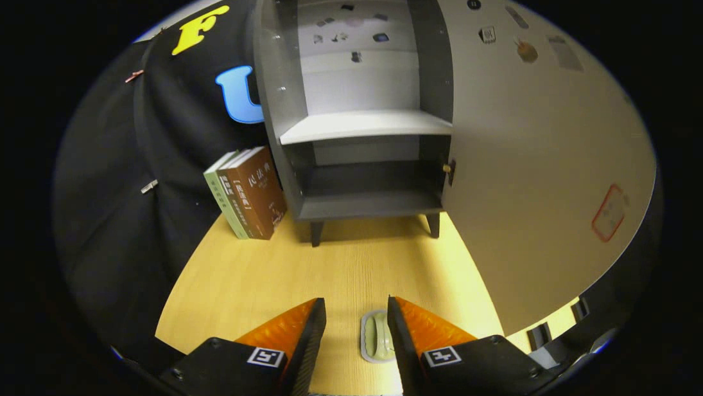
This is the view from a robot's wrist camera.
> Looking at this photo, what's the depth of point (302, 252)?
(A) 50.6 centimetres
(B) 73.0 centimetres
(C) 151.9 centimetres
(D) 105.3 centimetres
(A) 50.6 centimetres
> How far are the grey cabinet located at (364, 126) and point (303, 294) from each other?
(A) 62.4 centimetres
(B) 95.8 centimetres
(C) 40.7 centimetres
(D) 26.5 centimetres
(C) 40.7 centimetres
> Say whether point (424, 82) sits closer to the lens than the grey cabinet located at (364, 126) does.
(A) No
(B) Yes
(A) No
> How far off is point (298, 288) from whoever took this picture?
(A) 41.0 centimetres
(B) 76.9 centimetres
(A) 41.0 centimetres
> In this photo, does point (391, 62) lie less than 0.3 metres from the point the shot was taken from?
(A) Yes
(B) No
(B) No
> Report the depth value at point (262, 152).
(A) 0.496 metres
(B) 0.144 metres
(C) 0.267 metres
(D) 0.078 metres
(A) 0.496 metres
